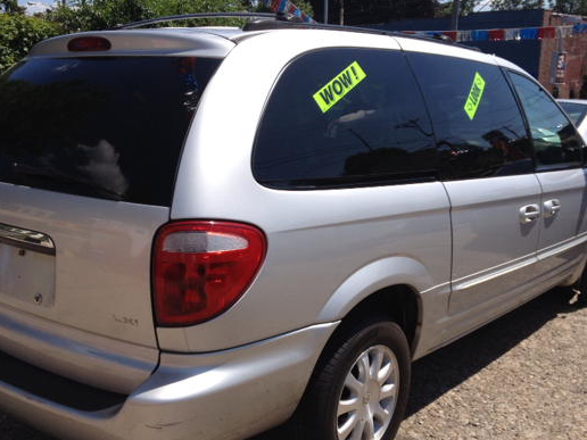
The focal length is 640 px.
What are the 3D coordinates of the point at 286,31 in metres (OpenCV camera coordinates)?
(-0.03, -0.75, 2.57)

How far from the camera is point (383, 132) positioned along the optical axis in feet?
8.93

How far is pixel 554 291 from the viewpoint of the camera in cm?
525

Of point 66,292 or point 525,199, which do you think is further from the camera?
point 525,199

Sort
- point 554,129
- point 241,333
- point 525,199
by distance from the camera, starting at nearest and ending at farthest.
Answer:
1. point 241,333
2. point 525,199
3. point 554,129

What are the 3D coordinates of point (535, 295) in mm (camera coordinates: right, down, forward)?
(1526, 475, 4060)

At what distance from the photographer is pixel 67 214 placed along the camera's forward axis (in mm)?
2148

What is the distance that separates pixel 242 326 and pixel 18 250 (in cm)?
90

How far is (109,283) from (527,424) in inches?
91.2

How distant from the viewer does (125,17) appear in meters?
11.8

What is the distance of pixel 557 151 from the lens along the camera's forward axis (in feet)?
13.6

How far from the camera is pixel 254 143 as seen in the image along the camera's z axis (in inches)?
85.8

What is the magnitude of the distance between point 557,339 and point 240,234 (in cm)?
324

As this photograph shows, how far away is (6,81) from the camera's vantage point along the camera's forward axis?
284cm

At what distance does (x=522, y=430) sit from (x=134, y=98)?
97.0 inches

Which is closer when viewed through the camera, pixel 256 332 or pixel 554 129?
pixel 256 332

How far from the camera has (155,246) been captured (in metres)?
1.99

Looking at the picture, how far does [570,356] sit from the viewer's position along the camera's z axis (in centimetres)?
417

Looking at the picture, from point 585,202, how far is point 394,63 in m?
2.24

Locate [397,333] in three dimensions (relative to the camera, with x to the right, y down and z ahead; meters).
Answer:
(0.45, 0.49, 2.74)

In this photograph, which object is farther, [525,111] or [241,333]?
[525,111]

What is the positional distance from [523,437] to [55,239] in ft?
7.87

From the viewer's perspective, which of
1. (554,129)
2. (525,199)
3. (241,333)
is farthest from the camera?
(554,129)
